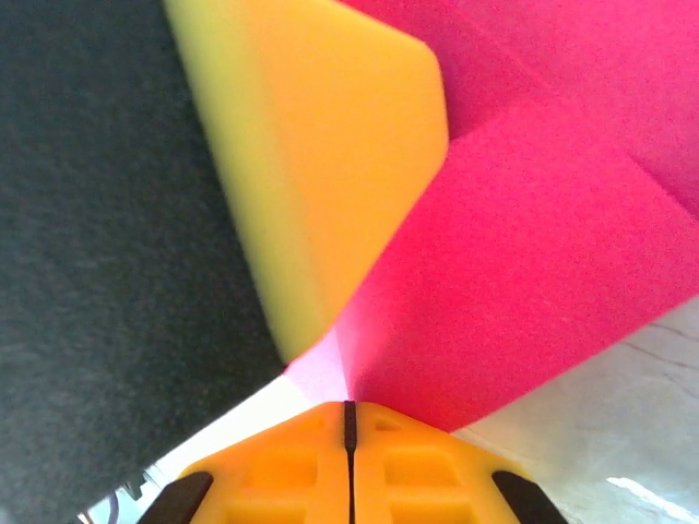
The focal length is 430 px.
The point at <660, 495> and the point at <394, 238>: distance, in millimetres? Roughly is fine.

57 millimetres

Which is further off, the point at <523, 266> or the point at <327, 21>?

the point at <523, 266>

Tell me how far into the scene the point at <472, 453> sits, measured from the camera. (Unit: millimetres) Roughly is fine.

67 millimetres

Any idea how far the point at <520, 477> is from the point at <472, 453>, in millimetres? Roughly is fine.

8 millimetres

